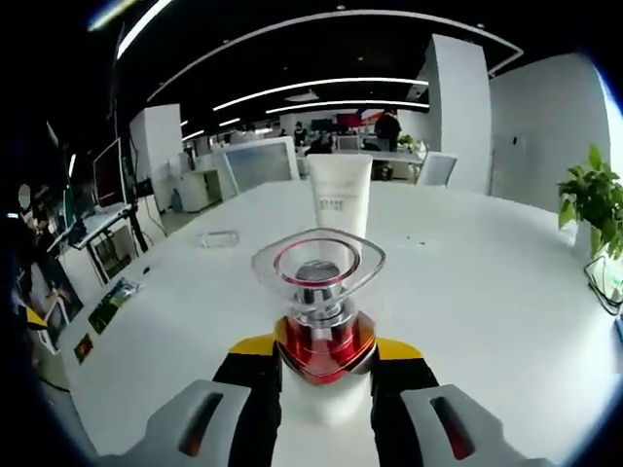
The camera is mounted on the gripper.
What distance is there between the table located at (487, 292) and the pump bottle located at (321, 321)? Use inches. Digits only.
12.4
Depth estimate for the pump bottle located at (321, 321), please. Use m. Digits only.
0.071
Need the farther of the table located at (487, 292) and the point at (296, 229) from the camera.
point at (296, 229)
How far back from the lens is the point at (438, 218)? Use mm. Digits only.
504
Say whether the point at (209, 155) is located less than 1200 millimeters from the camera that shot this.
No.
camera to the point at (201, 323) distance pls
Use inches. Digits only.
9.2
